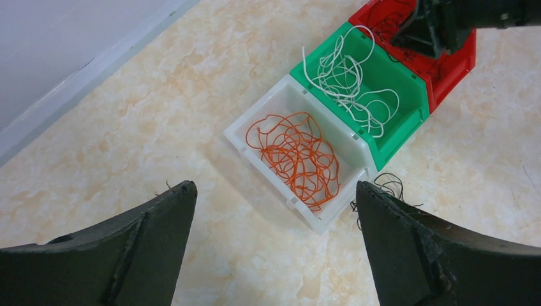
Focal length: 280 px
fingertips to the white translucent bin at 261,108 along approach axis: 19.9 cm
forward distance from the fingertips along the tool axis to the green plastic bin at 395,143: 17.9 cm
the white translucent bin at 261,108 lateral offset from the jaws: 1.8 cm left
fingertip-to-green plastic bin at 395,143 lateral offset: 17.0 cm right
